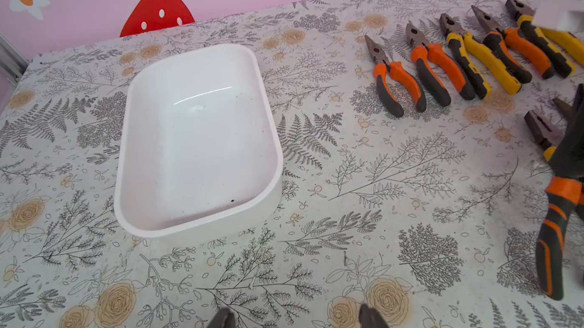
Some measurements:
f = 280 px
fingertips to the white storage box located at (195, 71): left: 15.0cm, up: 1.2cm and forward: 33.4cm
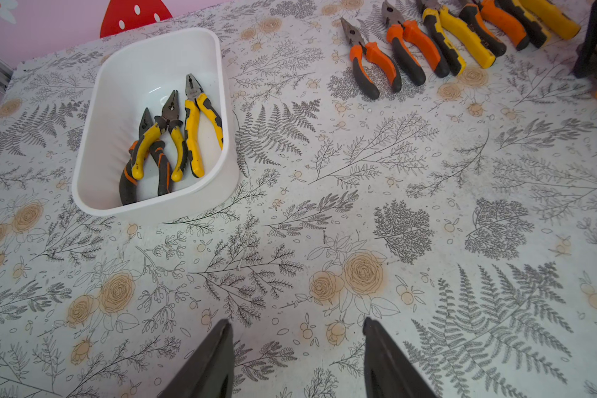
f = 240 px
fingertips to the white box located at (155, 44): left: 19.5cm, up: 10.9cm and forward: 30.1cm
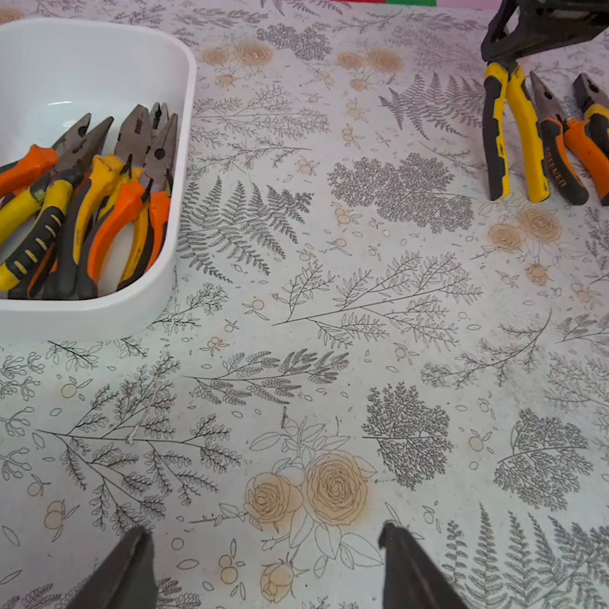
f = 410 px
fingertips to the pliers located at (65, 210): left: 13.9cm, up: 2.4cm and forward: 20.1cm
